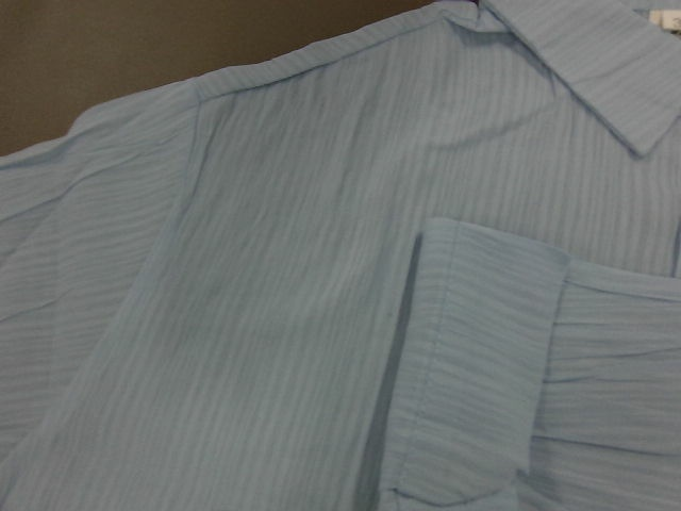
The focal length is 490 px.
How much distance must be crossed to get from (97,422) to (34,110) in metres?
0.171

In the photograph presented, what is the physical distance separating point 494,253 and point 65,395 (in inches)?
7.73

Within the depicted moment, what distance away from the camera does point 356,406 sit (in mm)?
198

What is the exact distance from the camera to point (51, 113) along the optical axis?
10.38 inches

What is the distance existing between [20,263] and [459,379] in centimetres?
21.2

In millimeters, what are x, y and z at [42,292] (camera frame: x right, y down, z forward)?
(-142, 18, 232)

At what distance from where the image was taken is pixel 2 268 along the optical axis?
0.239 metres

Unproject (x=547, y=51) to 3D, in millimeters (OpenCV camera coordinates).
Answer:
(97, -96, 233)

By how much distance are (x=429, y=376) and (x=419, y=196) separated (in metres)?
0.079

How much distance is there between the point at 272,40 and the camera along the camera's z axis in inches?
10.20

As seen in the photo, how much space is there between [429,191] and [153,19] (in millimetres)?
184

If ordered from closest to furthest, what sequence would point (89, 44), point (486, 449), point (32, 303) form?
point (486, 449), point (32, 303), point (89, 44)

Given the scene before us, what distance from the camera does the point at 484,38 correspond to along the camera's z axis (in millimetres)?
240

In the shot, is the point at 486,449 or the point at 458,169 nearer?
the point at 486,449

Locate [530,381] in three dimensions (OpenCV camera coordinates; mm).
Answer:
(74, 50, 192)

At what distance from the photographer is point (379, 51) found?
0.811ft

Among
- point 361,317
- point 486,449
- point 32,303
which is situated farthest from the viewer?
point 32,303

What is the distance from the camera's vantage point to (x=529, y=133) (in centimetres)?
22.4

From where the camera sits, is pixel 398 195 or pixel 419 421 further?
pixel 398 195

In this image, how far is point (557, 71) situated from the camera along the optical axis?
0.230 meters

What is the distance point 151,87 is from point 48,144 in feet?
0.202

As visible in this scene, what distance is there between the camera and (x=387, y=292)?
210 millimetres

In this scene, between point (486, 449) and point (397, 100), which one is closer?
point (486, 449)
